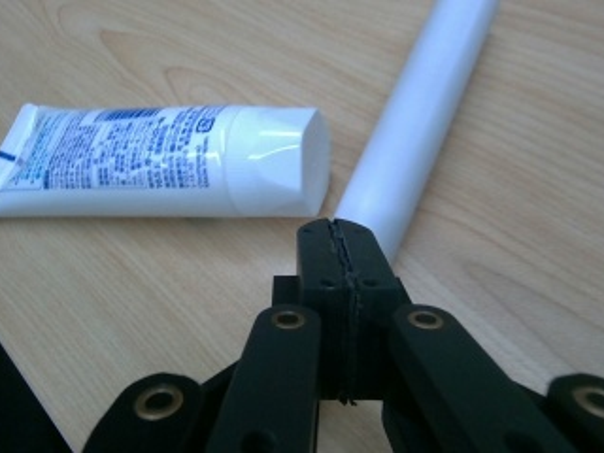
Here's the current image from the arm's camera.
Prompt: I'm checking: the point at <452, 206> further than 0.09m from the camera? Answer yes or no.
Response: yes

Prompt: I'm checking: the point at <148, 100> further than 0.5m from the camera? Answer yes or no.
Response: no

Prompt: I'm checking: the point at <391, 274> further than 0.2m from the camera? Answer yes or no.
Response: no

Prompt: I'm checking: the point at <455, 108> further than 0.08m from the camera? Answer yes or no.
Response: yes

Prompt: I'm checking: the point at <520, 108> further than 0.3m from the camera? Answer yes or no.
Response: no

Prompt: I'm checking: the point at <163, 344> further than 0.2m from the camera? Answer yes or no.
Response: no

